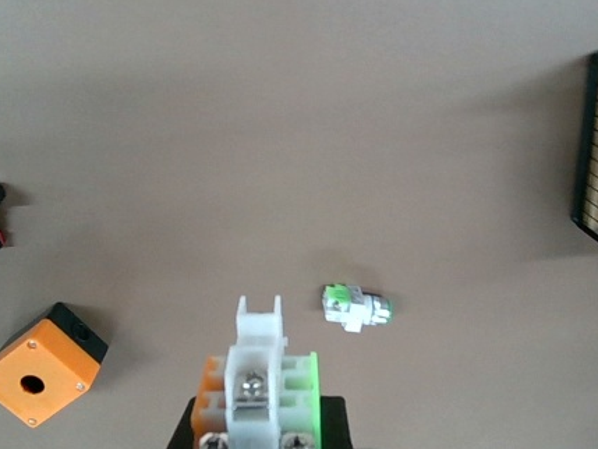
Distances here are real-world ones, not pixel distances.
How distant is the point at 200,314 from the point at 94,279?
0.352ft

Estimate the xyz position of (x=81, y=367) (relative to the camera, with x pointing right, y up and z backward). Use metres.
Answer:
(-0.201, -0.132, -0.497)

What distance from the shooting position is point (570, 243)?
52.3cm

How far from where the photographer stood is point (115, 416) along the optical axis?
1.926 ft

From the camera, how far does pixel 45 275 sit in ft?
1.701

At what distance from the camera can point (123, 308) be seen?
21.06 inches

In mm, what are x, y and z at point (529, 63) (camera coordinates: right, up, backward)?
(195, 136, -454)

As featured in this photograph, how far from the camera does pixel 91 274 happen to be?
0.519 metres

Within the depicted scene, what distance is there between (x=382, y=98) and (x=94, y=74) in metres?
0.243

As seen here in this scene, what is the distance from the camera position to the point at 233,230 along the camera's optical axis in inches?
19.92

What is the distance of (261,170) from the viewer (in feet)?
1.588

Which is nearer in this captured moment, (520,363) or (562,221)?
(562,221)

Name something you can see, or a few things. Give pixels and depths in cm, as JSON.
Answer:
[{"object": "orange box", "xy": [38, 364], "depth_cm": 48.1}]

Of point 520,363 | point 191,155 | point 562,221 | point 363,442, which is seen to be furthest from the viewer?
point 363,442

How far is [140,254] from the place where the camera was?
0.513 metres

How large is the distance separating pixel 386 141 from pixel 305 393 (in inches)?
14.77

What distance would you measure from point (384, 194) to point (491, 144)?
4.13 inches

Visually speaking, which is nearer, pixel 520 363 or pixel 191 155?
pixel 191 155
